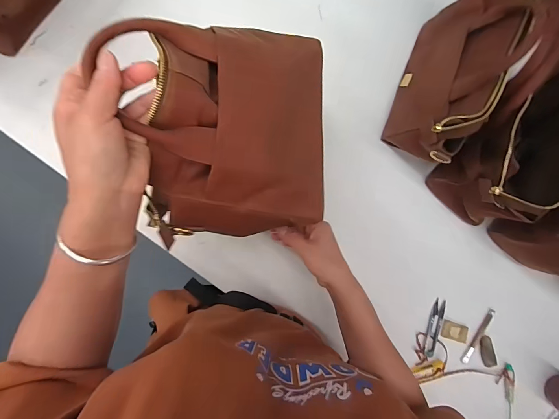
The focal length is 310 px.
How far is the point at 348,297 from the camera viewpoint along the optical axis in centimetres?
40.3

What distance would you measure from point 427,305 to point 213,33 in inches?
21.73

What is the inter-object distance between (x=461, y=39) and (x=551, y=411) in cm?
69.0

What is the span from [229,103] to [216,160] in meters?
0.06

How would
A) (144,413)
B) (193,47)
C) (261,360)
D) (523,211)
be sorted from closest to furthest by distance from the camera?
1. (144,413)
2. (261,360)
3. (193,47)
4. (523,211)

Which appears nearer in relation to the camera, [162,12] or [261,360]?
[261,360]

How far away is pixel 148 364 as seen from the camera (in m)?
0.24

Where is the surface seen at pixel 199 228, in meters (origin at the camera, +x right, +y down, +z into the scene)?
(-0.090, 0.022, 0.361)

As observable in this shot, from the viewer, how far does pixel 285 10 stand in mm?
584

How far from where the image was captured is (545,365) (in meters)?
0.57

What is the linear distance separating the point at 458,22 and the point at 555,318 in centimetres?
56.2

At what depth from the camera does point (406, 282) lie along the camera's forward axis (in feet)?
1.94

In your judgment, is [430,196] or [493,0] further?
[430,196]

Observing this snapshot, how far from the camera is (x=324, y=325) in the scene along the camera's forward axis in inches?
21.16

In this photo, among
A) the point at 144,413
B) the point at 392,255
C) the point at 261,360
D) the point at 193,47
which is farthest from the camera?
the point at 392,255

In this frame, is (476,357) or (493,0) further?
(476,357)

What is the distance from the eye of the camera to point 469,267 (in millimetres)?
571

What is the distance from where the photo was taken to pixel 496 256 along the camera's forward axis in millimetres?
562

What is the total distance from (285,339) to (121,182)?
233mm

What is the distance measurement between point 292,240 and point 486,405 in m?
0.51

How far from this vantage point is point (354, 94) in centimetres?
59.3

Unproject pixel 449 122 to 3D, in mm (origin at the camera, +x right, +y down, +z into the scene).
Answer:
(227, -117, 411)

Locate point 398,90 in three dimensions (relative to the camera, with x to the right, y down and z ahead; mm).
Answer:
(219, -218, 570)
